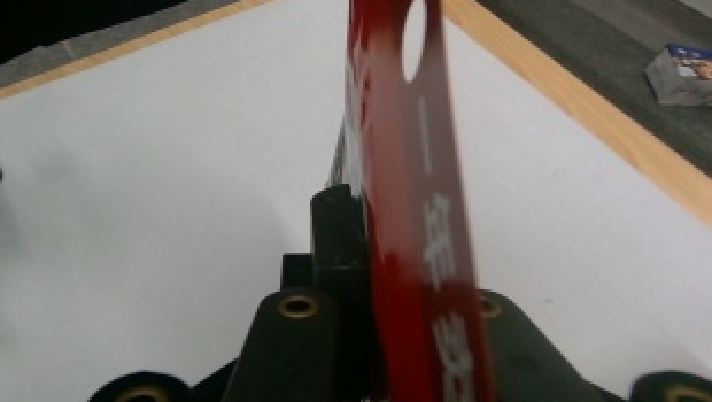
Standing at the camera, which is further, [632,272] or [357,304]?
[632,272]

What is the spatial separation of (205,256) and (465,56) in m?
0.274

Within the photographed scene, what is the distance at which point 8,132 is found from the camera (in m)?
0.362

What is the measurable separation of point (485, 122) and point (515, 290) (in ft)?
0.453

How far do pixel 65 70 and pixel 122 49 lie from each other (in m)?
0.054

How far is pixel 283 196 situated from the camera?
34.8 centimetres

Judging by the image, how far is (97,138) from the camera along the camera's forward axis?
0.364 meters

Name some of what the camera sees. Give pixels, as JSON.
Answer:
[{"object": "packet", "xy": [414, 256]}]

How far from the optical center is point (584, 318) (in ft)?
1.031

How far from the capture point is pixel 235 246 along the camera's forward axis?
0.324 m

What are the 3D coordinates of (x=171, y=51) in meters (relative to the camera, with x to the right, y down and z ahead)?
(-0.161, -0.130, 0.420)

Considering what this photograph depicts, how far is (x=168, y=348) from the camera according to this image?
0.285m

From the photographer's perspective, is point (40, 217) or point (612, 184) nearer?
point (40, 217)

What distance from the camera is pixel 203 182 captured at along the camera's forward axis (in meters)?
0.350

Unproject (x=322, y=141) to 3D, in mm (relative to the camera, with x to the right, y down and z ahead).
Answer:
(-26, -45, 376)

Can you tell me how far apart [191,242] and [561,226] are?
24.8cm

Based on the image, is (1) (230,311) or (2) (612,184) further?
(2) (612,184)

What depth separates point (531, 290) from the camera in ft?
1.055
